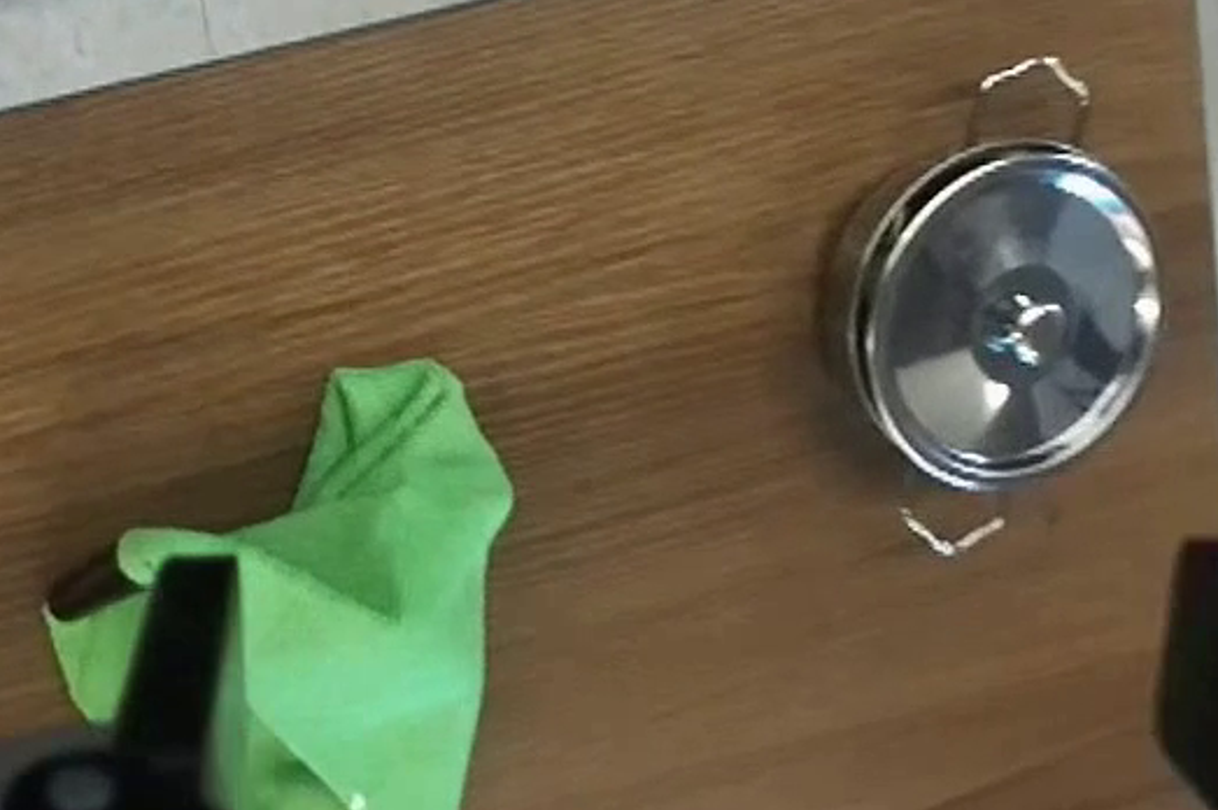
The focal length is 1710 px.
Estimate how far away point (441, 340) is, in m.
0.464
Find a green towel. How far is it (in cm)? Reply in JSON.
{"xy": [336, 766], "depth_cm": 46.0}
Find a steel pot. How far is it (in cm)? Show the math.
Position in the image: (988, 313)
Endpoints: (853, 399), (1128, 196)
Span in pixels = sqrt((1128 - 853)**2 + (399 - 196)**2) = 342 px
True span ~ 9.3 cm
Distance from the camera = focal length * true span / span in pixels = 1710 * 9.3 / 342 = 46.5 cm
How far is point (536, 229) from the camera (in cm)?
46.3
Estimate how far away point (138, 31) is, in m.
1.162
